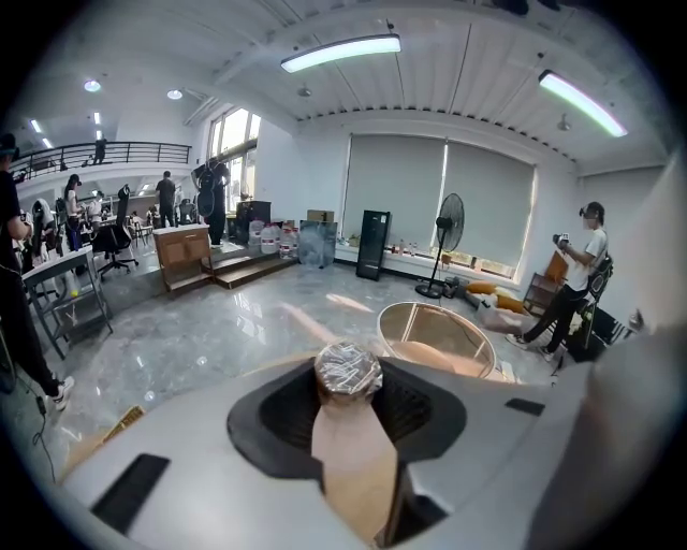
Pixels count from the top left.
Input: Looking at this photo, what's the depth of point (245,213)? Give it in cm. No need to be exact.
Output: roughly 299 centimetres
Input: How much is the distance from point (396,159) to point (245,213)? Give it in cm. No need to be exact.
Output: roughly 322 centimetres
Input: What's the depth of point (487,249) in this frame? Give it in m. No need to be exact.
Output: roughly 2.43 metres
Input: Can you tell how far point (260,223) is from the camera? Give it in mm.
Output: roughly 2920 millimetres
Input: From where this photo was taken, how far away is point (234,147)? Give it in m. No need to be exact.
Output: roughly 4.13 metres
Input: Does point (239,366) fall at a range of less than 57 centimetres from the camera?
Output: no
